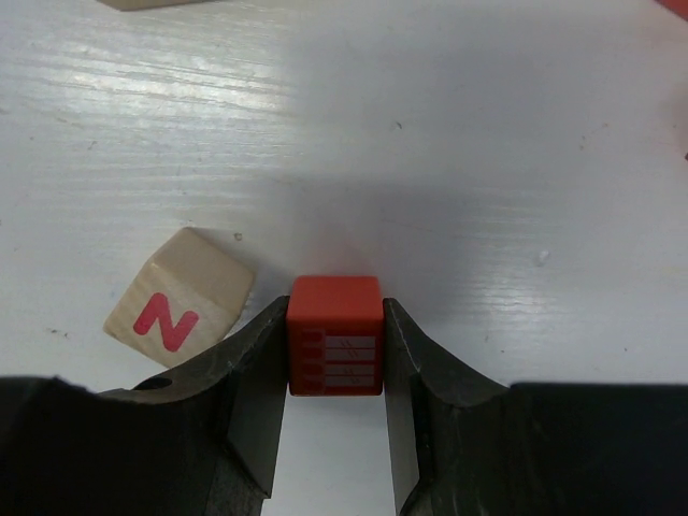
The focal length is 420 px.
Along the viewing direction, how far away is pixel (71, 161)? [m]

~0.132m

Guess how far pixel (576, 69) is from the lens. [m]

~0.132m

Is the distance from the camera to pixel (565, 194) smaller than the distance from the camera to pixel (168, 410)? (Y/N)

N

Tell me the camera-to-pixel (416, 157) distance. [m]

~0.138m

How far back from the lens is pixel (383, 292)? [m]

~0.154m

